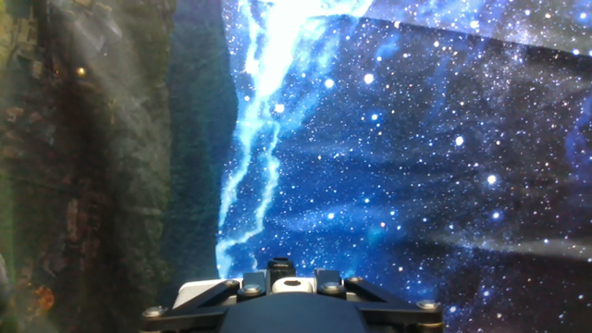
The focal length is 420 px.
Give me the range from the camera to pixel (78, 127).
38.5 cm.
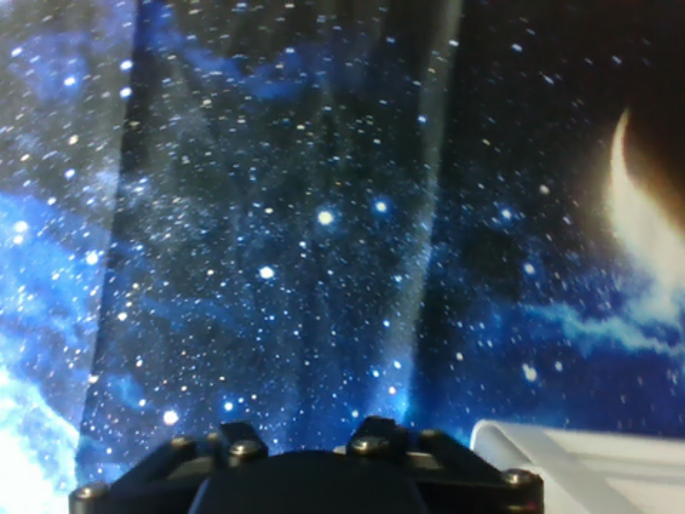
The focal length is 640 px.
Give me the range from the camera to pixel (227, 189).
45.6 cm.
